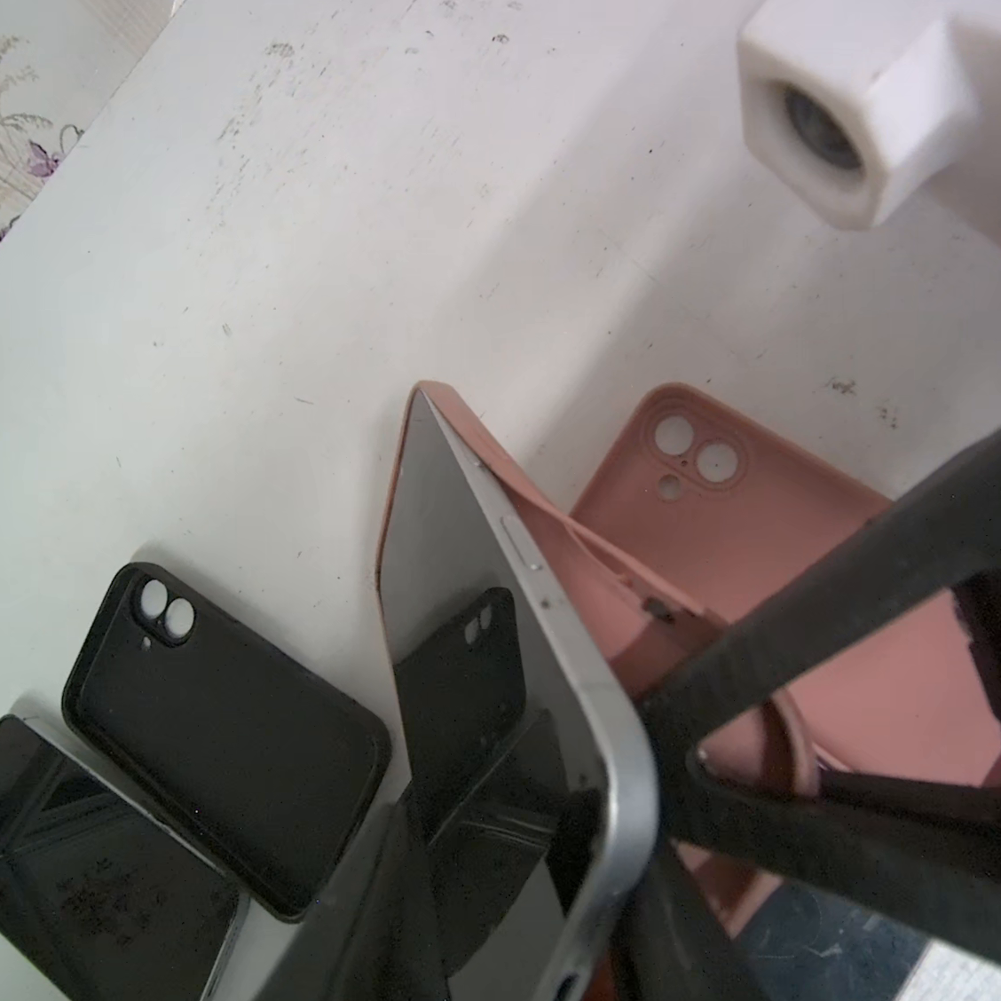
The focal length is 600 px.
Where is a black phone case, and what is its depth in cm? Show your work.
Position in the image: (251, 747)
Opposite edges: (164, 810), (276, 649)
Size in the image = √((276 - 164)² + (810 - 649)²) = 196 px
Real size ≈ 7.7 cm
Distance = focal length · real size / size in the image = 600 · 7.7 / 196 = 23.6 cm
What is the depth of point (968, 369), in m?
0.199
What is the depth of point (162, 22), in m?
0.392
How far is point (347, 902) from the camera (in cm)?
7.1
